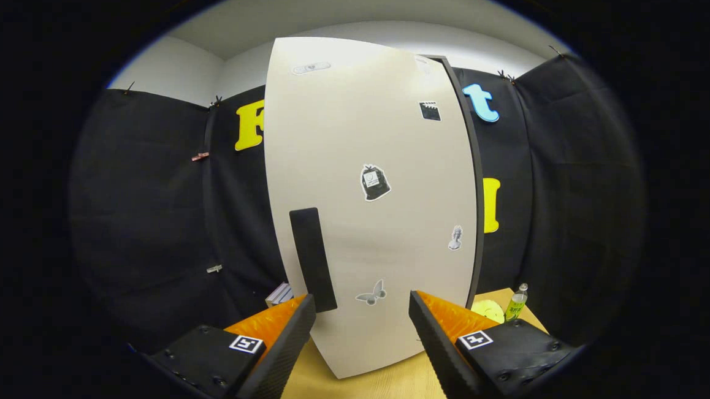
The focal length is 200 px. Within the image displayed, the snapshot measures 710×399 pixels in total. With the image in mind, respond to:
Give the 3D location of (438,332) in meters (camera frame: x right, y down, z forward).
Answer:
(0.045, 0.083, 0.080)

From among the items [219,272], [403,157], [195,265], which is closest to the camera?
[403,157]

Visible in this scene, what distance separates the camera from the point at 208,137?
841 mm

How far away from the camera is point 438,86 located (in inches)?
12.09

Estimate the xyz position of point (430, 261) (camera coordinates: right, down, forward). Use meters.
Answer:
(0.134, 0.125, 0.324)

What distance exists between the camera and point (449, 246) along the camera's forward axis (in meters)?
0.329

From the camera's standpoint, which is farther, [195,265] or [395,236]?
[195,265]

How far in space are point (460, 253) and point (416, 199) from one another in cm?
15.9

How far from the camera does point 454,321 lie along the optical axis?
87 millimetres

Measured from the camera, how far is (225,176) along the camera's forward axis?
0.852 m

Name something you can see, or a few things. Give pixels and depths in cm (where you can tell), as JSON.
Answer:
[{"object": "black vertical handle", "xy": [313, 258]}, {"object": "wooden table", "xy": [362, 390]}, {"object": "white-grey box", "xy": [279, 294], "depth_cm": 56.3}, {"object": "small green bottle", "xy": [517, 301], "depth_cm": 40.3}, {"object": "shoe cabinet", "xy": [368, 203]}]

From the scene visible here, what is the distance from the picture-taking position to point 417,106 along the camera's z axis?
0.301 m

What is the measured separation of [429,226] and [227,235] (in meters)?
0.955

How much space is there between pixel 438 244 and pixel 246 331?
0.323 meters

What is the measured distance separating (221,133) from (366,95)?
3.095ft

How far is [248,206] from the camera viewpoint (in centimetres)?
86.3

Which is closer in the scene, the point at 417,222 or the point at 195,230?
the point at 417,222

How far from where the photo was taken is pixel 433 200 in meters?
0.315
